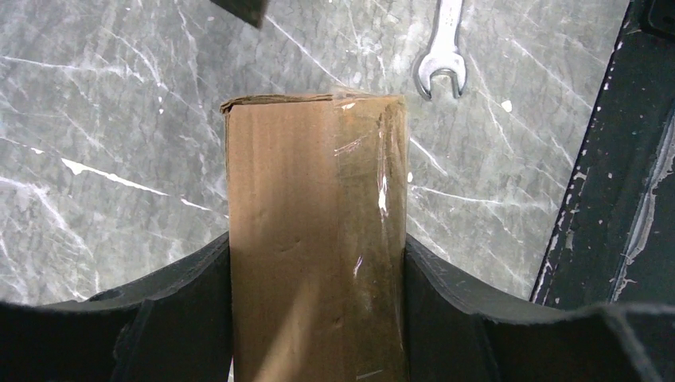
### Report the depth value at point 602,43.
11.8 inches

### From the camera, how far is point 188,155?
11.9 inches

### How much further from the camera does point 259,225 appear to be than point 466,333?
2.0 inches

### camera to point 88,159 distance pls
11.9 inches

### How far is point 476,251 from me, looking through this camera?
11.8 inches

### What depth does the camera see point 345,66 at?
11.9 inches

